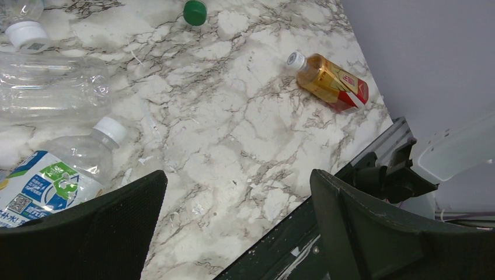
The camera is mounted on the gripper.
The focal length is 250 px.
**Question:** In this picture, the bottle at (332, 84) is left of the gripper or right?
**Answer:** Looks like right.

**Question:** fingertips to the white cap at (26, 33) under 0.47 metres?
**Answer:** yes

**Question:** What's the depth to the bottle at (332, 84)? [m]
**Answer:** It's 0.464 metres away.

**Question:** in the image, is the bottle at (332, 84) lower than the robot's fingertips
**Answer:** No.

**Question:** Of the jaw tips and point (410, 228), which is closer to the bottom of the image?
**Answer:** Point (410, 228) is nearer the bottom of the image than the jaw tips.

